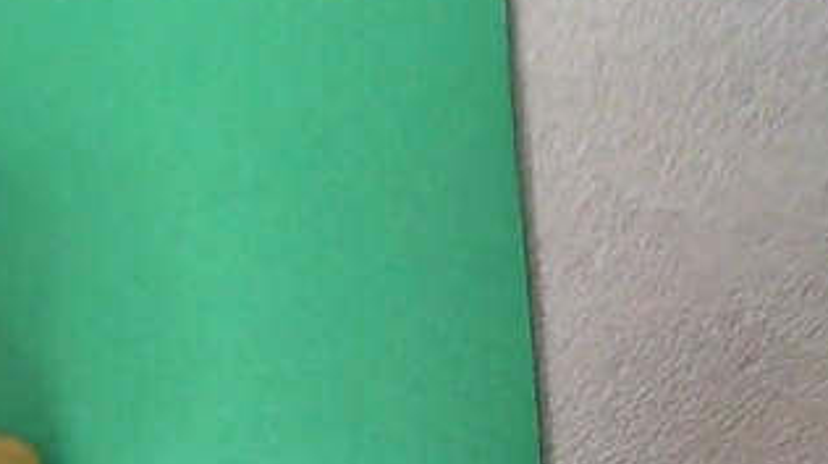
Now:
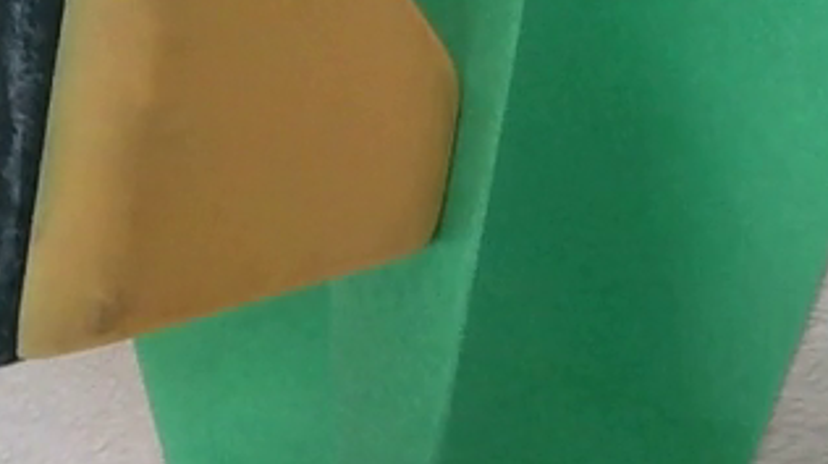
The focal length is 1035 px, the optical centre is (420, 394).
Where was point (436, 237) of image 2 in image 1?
moved
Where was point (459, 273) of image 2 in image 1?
moved
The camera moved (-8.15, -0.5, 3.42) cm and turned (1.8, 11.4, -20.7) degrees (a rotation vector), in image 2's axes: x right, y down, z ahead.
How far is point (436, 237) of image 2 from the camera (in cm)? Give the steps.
Match in image 1: it moved, so can't triangulate
Estimated depth ≈ 8.8 cm
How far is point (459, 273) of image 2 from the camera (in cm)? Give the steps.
Match in image 1: it moved, so can't triangulate
Estimated depth ≈ 8.9 cm
